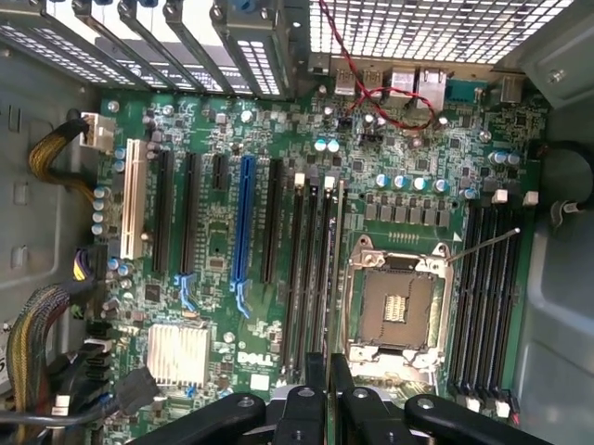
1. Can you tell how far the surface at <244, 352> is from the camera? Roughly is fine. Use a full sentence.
The surface at <244, 352> is at a depth of 28cm.
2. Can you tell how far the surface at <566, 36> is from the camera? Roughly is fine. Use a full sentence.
The surface at <566, 36> is at a depth of 17cm.
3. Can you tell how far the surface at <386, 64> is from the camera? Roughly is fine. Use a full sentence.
The surface at <386, 64> is at a depth of 23cm.
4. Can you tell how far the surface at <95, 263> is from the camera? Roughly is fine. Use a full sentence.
The surface at <95, 263> is at a depth of 26cm.
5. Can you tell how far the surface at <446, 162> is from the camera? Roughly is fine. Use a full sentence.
The surface at <446, 162> is at a depth of 26cm.
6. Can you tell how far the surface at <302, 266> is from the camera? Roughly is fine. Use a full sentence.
The surface at <302, 266> is at a depth of 27cm.
